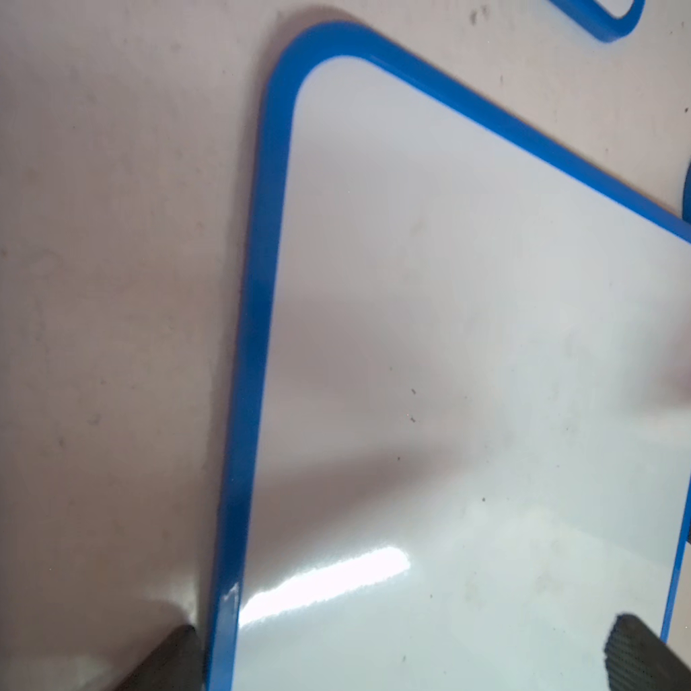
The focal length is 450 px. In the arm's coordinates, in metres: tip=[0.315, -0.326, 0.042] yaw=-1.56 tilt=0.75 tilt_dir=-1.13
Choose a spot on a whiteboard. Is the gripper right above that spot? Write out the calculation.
Whiteboard: at (484, 312)
Spot straight below the gripper: (321, 591)
Offset right in the picture ≈ 0.056 m
Offset up in the picture ≈ 0.065 m
Picture right, in the arm's axes = (cos(yaw), sin(yaw)) = (cos(-1.56), sin(-1.56)) = (0.011, -1.000)
Picture up, in the arm's axes = (-sin(yaw), cos(yaw)) = (1.000, 0.011)
Move = offset right * picture right + offset up * picture up = 0.056 * (0.011, -1.000) + 0.065 * (1.000, 0.011) = (0.066, -0.055) m
Goal = tip + move = (0.315, -0.326) + (0.066, -0.055) = (0.381, -0.381) m
Length of the move = sqrt(0.066^2 + (-0.055)^2) = 0.086 m
Lined up (within 0.02 m)? 0.086 >= 0.02, so no
